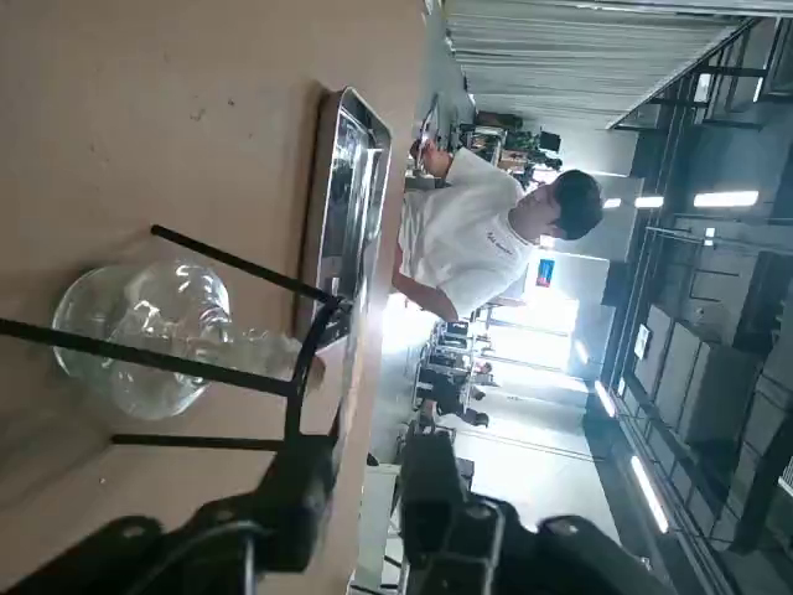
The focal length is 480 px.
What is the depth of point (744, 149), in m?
4.43
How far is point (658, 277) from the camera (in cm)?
551.3
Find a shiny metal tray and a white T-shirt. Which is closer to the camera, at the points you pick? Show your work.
Shiny metal tray: at (353, 139), depth ≈ 54.5 cm
White T-shirt: at (461, 247), depth ≈ 159.4 cm
Depths: 54.5 < 159.4
Answer: shiny metal tray
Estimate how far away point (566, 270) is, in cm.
582.8
